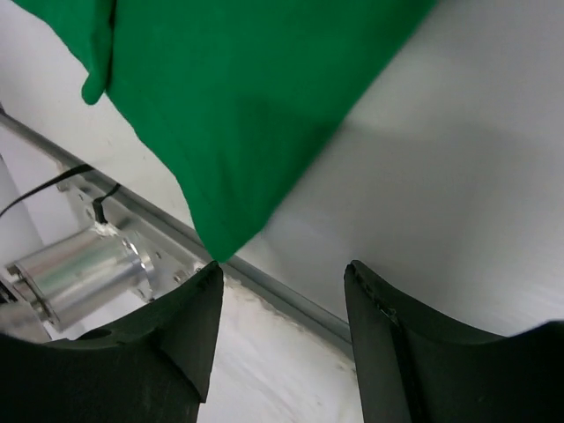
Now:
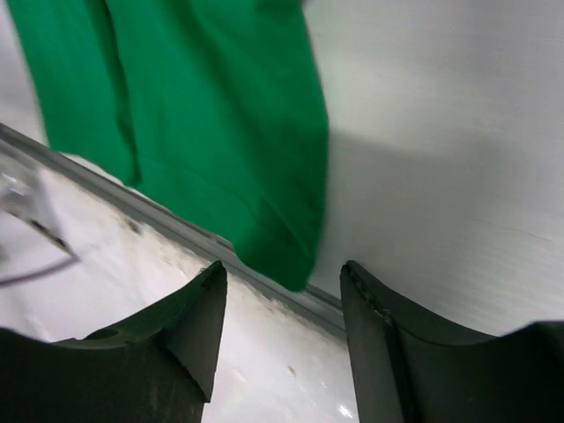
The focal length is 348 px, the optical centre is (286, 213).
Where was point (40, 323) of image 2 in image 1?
hidden
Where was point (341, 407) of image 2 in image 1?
out of view
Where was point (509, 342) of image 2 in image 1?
on the gripper
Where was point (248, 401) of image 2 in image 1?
out of view
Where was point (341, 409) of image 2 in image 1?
out of view
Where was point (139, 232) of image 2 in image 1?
hidden
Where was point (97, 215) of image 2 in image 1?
[295, 347]
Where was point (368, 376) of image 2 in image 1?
on the gripper
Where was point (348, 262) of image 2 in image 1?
on the gripper
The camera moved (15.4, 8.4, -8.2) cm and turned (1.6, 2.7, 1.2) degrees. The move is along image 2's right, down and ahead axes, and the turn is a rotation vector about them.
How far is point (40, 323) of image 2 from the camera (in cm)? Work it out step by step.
Match in image 1: hidden, so can't triangulate
Depth ≈ 76.0 cm
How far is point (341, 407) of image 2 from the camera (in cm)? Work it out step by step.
Match in image 1: out of view, so can't triangulate
Depth ≈ 19.1 cm
